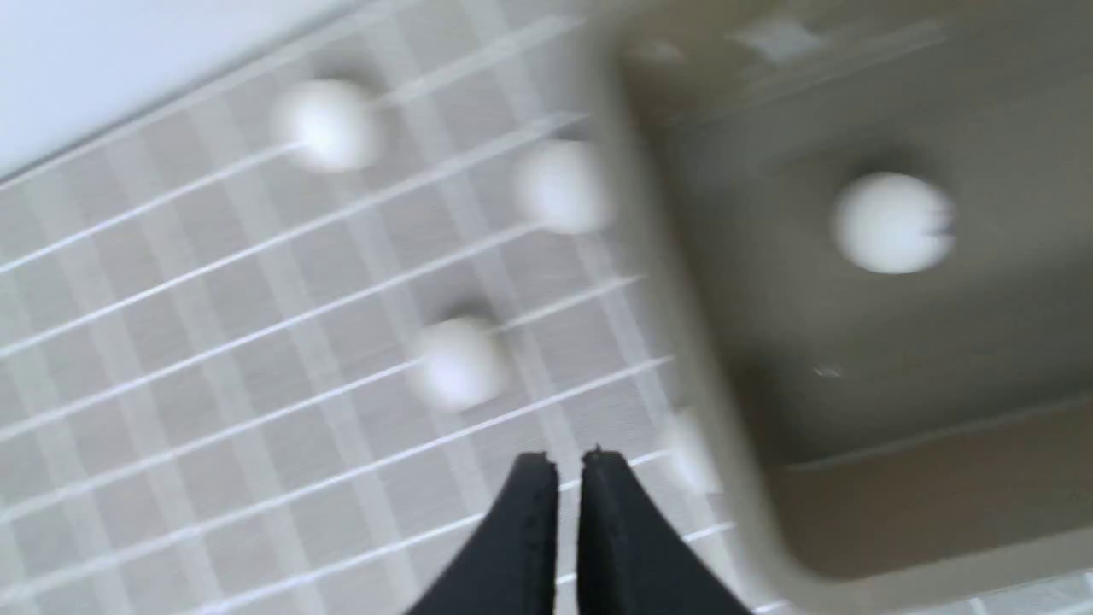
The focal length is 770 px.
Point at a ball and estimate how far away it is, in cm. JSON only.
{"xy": [893, 210], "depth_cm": 31.4}
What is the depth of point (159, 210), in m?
0.372
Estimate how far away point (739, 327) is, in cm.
33.7
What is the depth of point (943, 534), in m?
0.261
